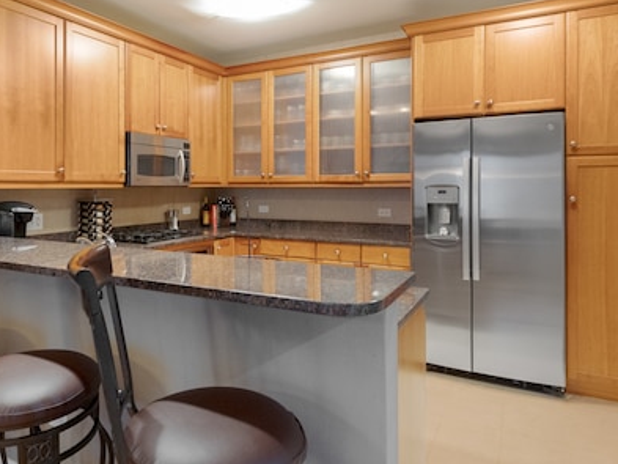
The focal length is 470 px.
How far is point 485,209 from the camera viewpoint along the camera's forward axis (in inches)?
129

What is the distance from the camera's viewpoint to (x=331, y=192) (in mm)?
4532

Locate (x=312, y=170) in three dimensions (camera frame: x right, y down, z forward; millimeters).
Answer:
(5, -554, 4208)

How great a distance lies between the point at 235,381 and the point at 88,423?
77 cm

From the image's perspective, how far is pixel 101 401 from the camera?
1.73 meters

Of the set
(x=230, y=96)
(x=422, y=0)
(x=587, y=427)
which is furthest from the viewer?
(x=230, y=96)

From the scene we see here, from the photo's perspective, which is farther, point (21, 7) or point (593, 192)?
point (593, 192)

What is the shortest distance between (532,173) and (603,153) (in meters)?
0.40

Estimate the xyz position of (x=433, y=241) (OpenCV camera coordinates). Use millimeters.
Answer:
(832, 52, 3441)

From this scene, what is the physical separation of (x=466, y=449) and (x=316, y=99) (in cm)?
282

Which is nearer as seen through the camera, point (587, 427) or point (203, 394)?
point (203, 394)

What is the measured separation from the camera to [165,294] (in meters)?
1.55

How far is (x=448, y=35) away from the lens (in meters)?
3.37

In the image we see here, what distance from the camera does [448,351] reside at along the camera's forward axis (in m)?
3.47

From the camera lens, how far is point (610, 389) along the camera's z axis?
323cm

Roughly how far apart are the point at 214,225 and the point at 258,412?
3.52 meters

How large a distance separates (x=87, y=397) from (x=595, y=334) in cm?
304

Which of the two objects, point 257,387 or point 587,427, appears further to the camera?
point 587,427

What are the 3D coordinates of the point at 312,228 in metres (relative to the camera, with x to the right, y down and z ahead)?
(0.00, -0.04, 4.59)

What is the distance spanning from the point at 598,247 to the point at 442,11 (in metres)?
1.98

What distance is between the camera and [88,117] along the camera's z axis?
296cm

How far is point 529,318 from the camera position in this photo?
3.27 m

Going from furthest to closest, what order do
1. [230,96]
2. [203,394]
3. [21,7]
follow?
[230,96], [21,7], [203,394]
